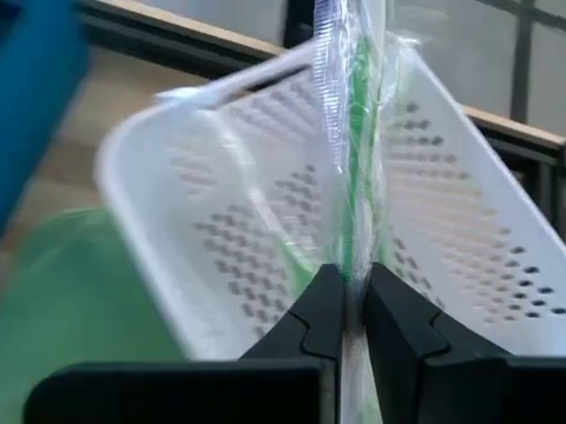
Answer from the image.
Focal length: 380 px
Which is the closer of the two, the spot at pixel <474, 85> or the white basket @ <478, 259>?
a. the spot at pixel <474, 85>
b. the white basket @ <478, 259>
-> b
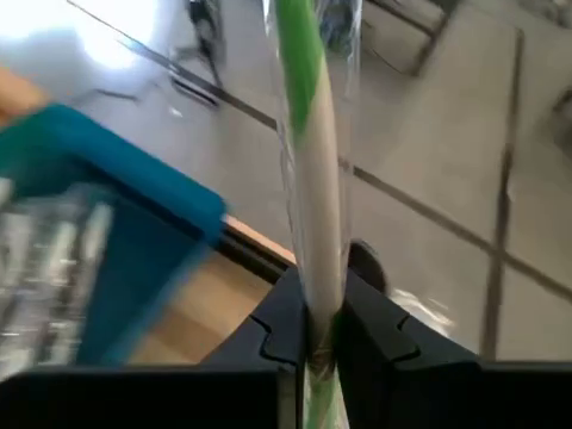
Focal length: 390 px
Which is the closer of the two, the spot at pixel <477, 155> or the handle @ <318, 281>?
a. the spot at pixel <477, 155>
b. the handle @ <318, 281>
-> b
